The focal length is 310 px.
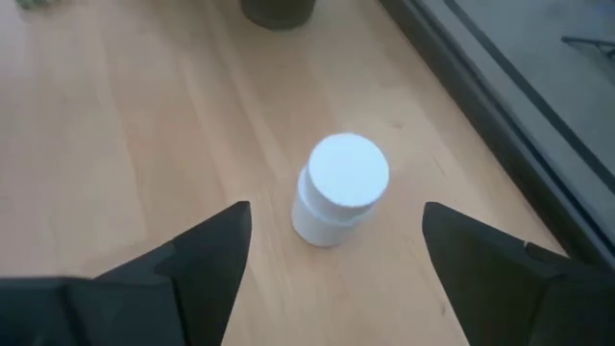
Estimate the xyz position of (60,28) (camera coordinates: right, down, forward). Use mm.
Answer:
(-189, -111, 236)

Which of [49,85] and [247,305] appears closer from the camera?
[247,305]

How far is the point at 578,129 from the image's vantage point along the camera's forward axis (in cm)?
136.1

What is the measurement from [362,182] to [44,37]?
0.863 feet

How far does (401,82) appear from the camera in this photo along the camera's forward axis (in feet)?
0.839

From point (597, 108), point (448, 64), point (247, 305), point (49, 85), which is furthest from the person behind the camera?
point (597, 108)

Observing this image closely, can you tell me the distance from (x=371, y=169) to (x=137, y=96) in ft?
0.580

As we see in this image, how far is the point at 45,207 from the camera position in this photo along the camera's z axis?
0.178 meters

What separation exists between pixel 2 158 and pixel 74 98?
0.055m

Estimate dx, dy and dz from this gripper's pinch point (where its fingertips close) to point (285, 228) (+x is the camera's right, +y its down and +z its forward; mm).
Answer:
(-24, 15, 81)

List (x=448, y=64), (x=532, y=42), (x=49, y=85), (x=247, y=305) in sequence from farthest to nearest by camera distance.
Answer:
(x=532, y=42), (x=448, y=64), (x=49, y=85), (x=247, y=305)

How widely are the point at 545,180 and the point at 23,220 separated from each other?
326 millimetres

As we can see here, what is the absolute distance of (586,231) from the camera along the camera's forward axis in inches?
7.90

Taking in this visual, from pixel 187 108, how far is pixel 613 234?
296mm

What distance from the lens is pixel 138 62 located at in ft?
0.757

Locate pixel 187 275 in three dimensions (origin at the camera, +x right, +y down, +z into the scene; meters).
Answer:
(-0.025, 0.021, 0.065)

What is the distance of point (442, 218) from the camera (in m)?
0.094

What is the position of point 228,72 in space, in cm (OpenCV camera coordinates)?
(-6.0, -7.7, 23.7)

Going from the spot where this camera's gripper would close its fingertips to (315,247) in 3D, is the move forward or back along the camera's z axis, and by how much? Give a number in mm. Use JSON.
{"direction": "forward", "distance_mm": 79}

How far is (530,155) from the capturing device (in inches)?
8.63

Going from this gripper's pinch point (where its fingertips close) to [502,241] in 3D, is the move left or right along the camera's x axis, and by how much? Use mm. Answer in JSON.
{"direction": "right", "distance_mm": 38}

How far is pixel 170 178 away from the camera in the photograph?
0.639 ft

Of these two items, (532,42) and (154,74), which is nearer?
(154,74)

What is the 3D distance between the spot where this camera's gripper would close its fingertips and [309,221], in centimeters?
5.0

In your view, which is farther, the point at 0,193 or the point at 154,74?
the point at 154,74

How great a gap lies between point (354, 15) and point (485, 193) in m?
0.191

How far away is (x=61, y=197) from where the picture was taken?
0.181m
